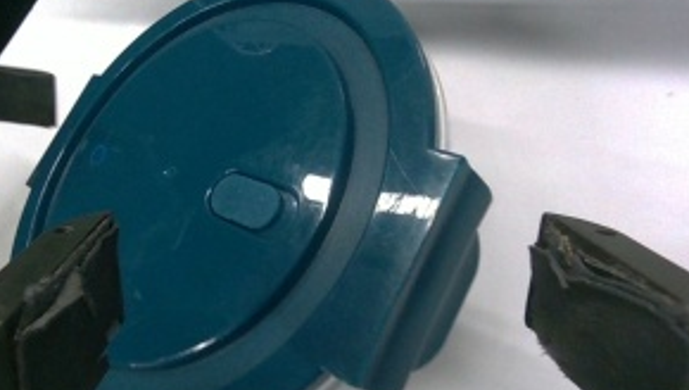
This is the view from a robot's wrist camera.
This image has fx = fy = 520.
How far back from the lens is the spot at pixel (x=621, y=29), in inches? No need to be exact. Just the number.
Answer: 7
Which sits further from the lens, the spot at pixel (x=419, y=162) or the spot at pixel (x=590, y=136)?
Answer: spot at pixel (x=590, y=136)
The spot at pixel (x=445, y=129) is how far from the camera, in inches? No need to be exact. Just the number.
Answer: 5
